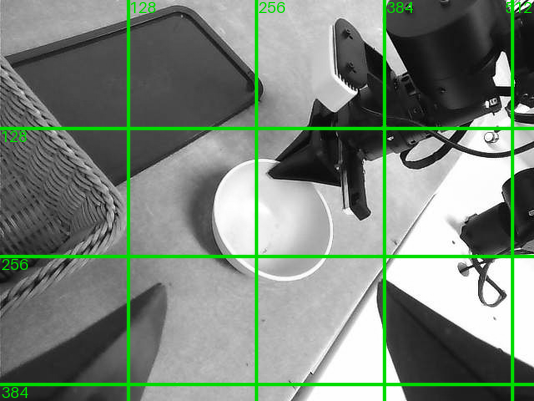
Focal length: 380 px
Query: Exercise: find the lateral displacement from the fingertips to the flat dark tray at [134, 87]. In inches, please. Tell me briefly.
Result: My estimate is 5.9 inches left.
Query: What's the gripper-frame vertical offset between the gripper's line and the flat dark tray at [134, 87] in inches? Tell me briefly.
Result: You need 1.6 inches up.
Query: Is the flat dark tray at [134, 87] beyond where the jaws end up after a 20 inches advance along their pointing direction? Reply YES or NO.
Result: NO
